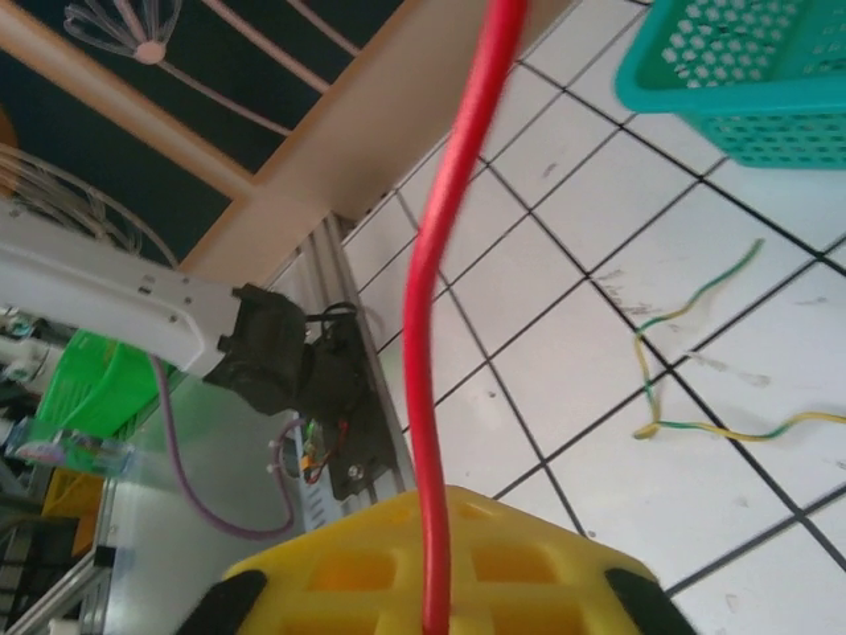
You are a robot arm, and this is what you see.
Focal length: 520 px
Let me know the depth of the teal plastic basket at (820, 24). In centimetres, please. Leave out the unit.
34.4

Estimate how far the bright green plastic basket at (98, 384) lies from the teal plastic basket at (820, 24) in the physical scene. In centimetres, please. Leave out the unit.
106.5

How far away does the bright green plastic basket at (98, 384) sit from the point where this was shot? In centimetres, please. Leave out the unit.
92.2

